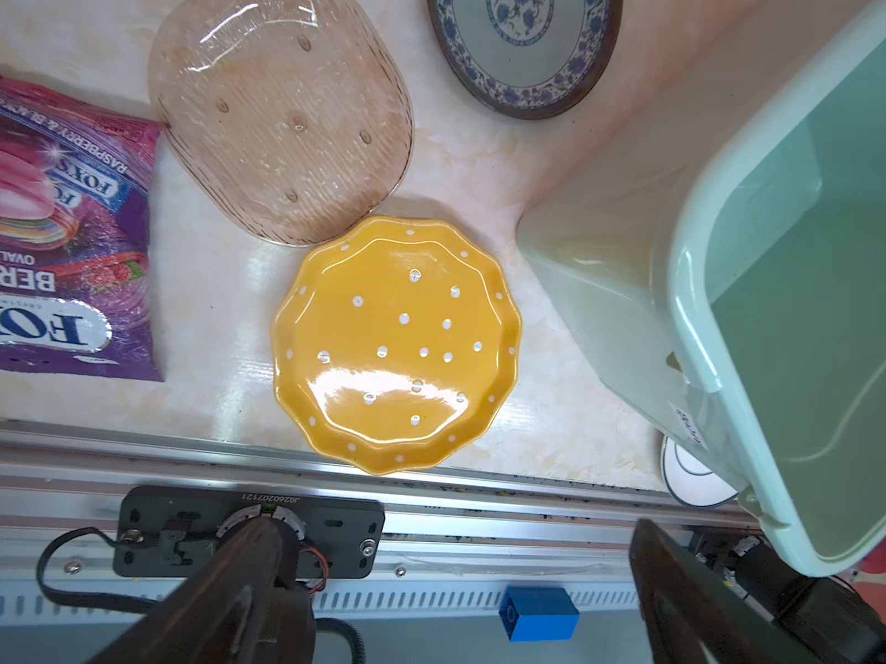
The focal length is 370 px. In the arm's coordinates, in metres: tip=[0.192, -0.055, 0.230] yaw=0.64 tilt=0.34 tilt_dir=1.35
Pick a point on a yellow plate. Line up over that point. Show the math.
Yellow plate: pixel (399, 323)
Spot straight below the gripper: (377, 324)
Error right in the image ~ 0.018 m
Error up in the image ~ -0.001 m
Image right, in the arm's axes = (cos(yaw), sin(yaw)) = (cos(0.64), sin(0.64)) = (0.802, 0.597)
Image up, in the arm's axes = (-sin(yaw), cos(yaw)) = (-0.597, 0.802)
Move = error right * image right + error up * image up = 0.018 * (0.802, 0.597) + (-0.001) * (-0.597, 0.802) = (0.015, 0.010) m
Goal = tip + move = (0.192, -0.055) + (0.015, 0.010) = (0.207, -0.045) m
Distance to move = sqrt(0.015**2 + 0.010**2) = 0.018 m
Lined up to begin with (within 0.02 m)? 0.018 < 0.02, so yes
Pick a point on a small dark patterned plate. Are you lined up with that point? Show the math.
Small dark patterned plate: pixel (528, 51)
Spot straight below the gripper: (377, 324)
Error right in the image ~ 0.123 m
Error up in the image ~ 0.192 m
Image right, in the arm's axes = (cos(yaw), sin(yaw)) = (cos(0.64), sin(0.64)) = (0.802, 0.597)
Image up, in the arm's axes = (-sin(yaw), cos(yaw)) = (-0.597, 0.802)
Move = error right * image right + error up * image up = 0.123 * (0.802, 0.597) + 0.192 * (-0.597, 0.802) = (-0.016, 0.227) m
Goal = tip + move = (0.192, -0.055) + (-0.016, 0.227) = (0.176, 0.172) m
Distance to move = sqrt((-0.016)**2 + 0.227**2) = 0.228 m
Lined up (within 0.02 m)? 0.228 >= 0.02, so no
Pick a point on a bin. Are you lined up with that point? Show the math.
Bin: pixel (761, 254)
Spot straight below the gripper: (377, 324)
Error right in the image ~ 0.394 m
Error up in the image ~ 0.044 m
Image right, in the arm's axes = (cos(yaw), sin(yaw)) = (cos(0.64), sin(0.64)) = (0.802, 0.597)
Image up, in the arm's axes = (-sin(yaw), cos(yaw)) = (-0.597, 0.802)
Move = error right * image right + error up * image up = 0.394 * (0.802, 0.597) + 0.044 * (-0.597, 0.802) = (0.290, 0.271) m
Goal = tip + move = (0.192, -0.055) + (0.290, 0.271) = (0.482, 0.216) m
Distance to move = sqrt(0.290**2 + 0.271**2) = 0.397 m
Lined up (within 0.02 m)? 0.397 >= 0.02, so no
